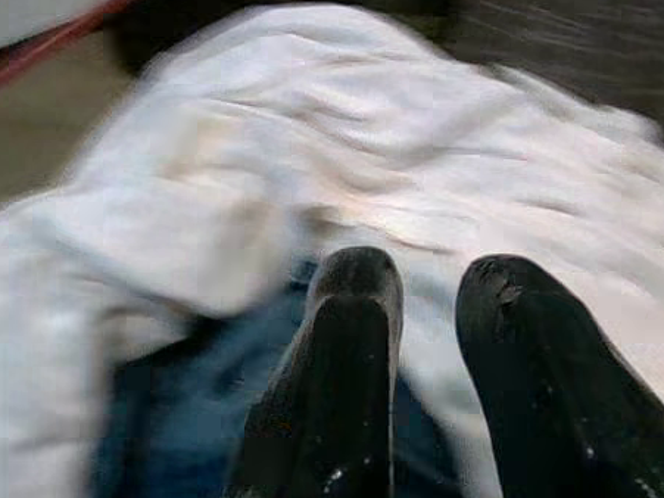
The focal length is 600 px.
* **farther of the spot at pixel (150, 298) and the spot at pixel (417, 67):** The spot at pixel (417, 67).
* **distance from camera to the spot at pixel (357, 212):** 25.5 cm.
* **the spot at pixel (337, 123) camera distance:** 29.5 cm.
* **range to the spot at pixel (161, 134):** 27.5 cm.
* **the spot at pixel (423, 249) z-depth:** 23.4 cm.
* **the spot at pixel (320, 307) range from camera:** 7.7 cm.
* **the spot at pixel (161, 134) distance from the spot at pixel (150, 298):** 8.5 cm.
